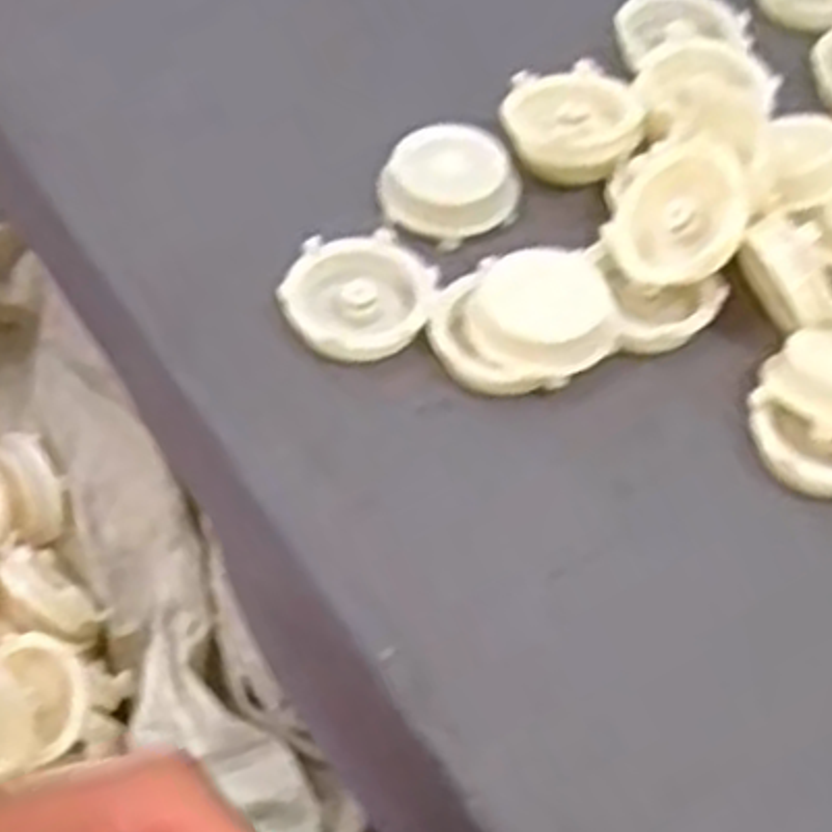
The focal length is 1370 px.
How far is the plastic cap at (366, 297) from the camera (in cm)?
54.6
